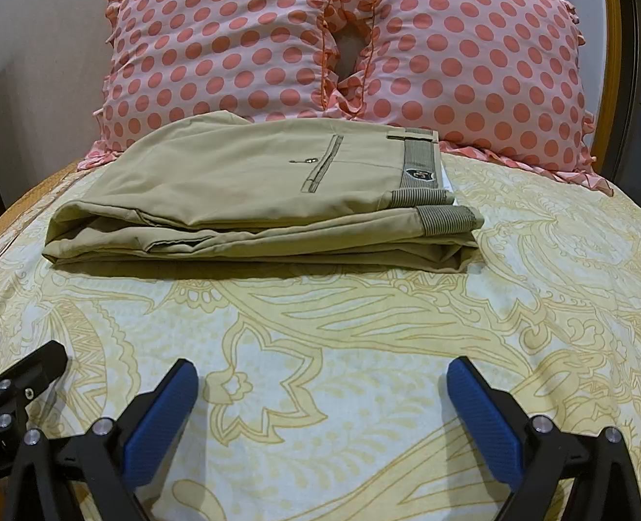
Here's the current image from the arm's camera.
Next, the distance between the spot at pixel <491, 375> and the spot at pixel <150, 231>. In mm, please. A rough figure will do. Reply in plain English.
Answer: The actual distance between the spot at pixel <491, 375> and the spot at pixel <150, 231> is close to 188 mm.
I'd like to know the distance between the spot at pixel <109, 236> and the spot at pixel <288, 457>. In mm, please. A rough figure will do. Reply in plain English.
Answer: In the real scene, the spot at pixel <109, 236> and the spot at pixel <288, 457> are separated by 165 mm, point to point.
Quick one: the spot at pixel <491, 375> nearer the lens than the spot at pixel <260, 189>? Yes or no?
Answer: yes
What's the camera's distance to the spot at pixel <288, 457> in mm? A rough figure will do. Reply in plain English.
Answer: The distance between the lens and the spot at pixel <288, 457> is 84 mm.
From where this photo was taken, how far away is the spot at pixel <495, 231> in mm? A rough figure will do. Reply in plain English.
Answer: The distance between the camera and the spot at pixel <495, 231> comes out to 196 mm.
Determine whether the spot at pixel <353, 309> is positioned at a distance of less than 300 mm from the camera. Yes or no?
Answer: yes
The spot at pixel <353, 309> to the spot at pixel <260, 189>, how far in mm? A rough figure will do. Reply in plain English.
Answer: As the crow flies, the spot at pixel <353, 309> to the spot at pixel <260, 189> is 112 mm.
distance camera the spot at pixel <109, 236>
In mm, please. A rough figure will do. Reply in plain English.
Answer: From the lens, the spot at pixel <109, 236> is about 155 mm away.
